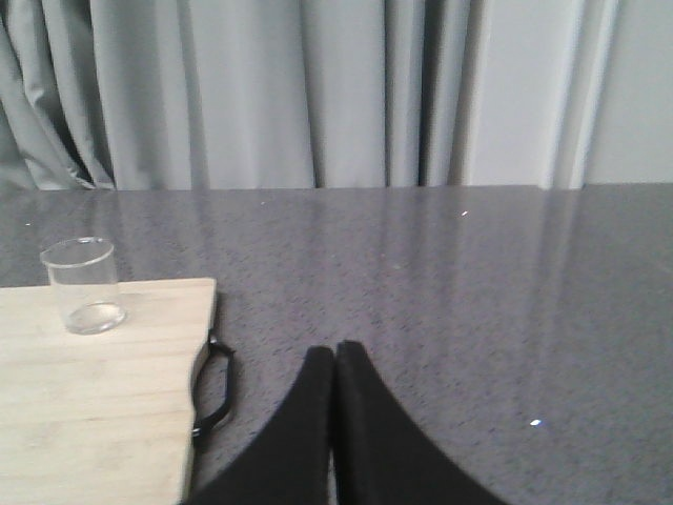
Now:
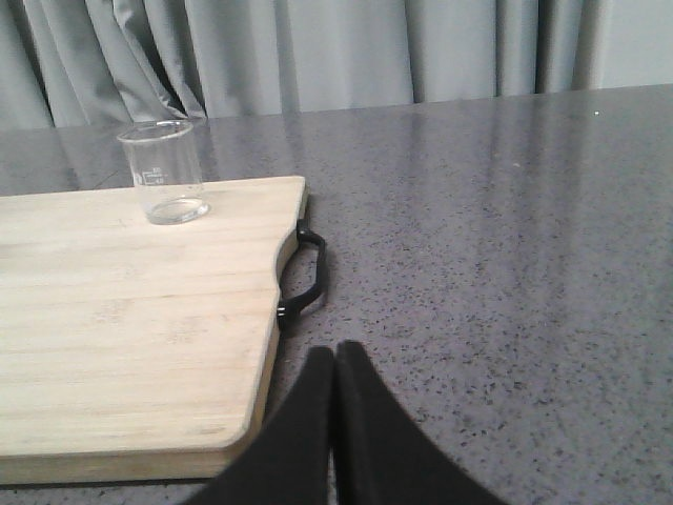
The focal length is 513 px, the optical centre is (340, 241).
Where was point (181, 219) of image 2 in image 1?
[99, 328]
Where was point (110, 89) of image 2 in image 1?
[15, 157]
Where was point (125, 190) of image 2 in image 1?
[41, 290]
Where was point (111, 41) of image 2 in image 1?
[20, 114]
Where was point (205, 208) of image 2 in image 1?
[122, 315]
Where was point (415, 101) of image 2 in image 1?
[317, 184]
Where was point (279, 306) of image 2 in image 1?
[194, 428]
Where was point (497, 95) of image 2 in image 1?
[387, 184]
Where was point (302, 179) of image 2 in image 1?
[213, 282]
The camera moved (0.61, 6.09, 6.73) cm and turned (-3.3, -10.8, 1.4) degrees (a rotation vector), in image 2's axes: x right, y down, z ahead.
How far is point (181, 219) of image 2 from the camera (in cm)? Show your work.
In image 1: (99, 328)
Lens distortion: small
With the camera's turn undone = (99, 328) rotated by (3.3, 10.8, -1.4) degrees = (212, 297)
Shift in y = 297 - 219 = 78 px
Pixels from centre = 297 - 241 = 56 px
Depth = (focal length * move down - pixels from centre * move ahead) / shift = (513 * 6.09 - 56 * 6.73) / 78 = (3124.17 - 376.88) / 78 = 2747.29 / 78 = 35.2 cm
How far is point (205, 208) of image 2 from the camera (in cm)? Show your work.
In image 1: (122, 315)
Lens distortion: small
With the camera's turn undone = (122, 315) rotated by (3.3, 10.8, -1.4) degrees = (231, 285)
Shift in y = 285 - 208 = 77 px
Pixels from centre = 285 - 241 = 44 px
Depth = (focal length * move down - pixels from centre * move ahead) / shift = (513 * 6.09 - 44 * 6.73) / 77 = (3124.17 - 296.12) / 77 = 2828.05 / 77 = 36.7 cm
